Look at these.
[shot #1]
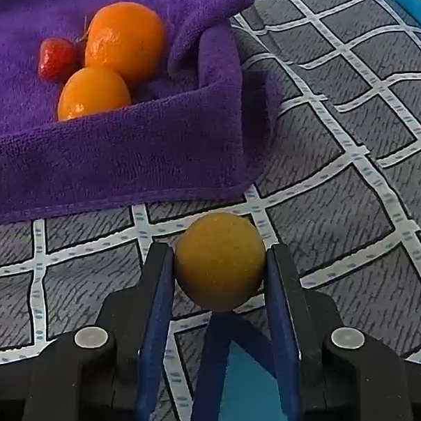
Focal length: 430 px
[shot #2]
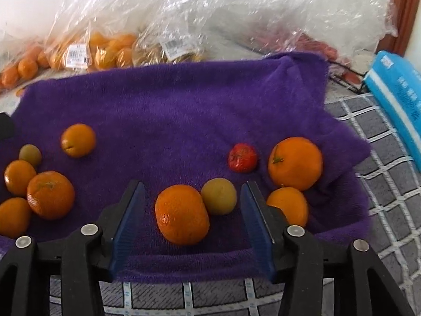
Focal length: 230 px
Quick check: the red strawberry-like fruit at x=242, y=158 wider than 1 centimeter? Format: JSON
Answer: {"estimate": true}
